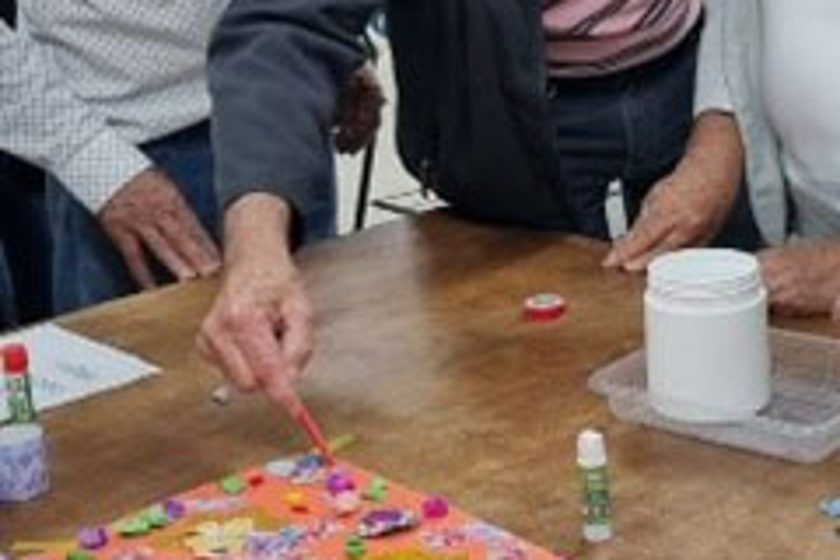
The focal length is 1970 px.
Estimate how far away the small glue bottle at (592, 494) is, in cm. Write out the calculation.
Edges: (589, 428), (599, 544)
Actual size ≈ 7.9 cm
Size in the image = √((599 - 589)² + (544 - 428)²) = 116 px
Depth = focal length × actual size / size in the image = 1970 × 7.9 / 116 = 134.2 cm
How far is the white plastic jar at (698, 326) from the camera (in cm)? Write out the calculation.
Edges: (706, 248), (706, 425)
Actual size ≈ 13.3 cm
Size in the image = 425 - 248 = 177 px
Depth = focal length × actual size / size in the image = 1970 × 13.3 / 177 = 148.0 cm
